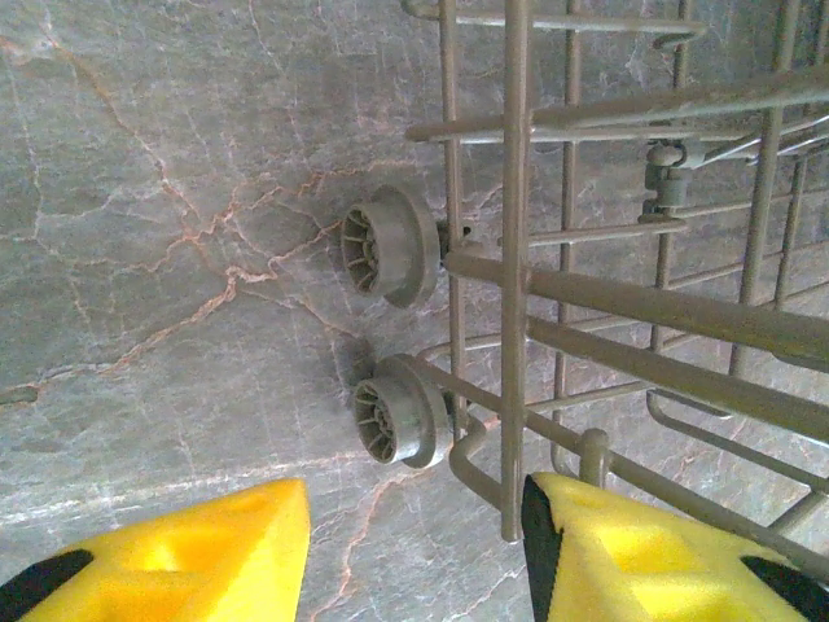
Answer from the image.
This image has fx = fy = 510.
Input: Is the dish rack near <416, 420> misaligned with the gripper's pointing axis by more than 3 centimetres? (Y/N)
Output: N
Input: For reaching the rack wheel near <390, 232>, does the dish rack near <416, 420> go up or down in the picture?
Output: up
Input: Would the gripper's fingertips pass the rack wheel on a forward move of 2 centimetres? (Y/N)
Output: N
